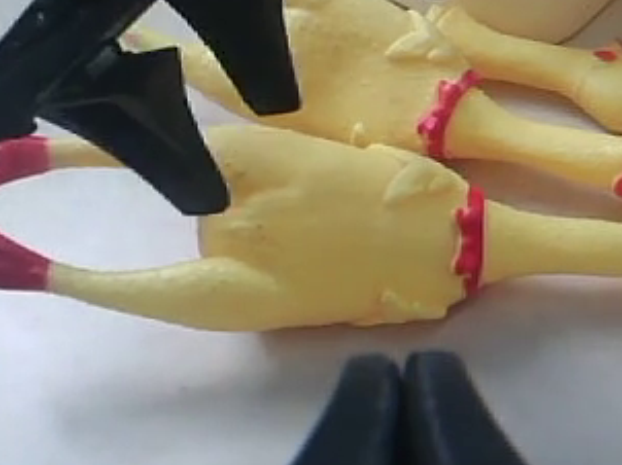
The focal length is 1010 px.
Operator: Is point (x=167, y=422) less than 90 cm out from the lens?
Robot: Yes
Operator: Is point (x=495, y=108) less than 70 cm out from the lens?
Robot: Yes
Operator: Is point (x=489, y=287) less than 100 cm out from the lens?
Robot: Yes
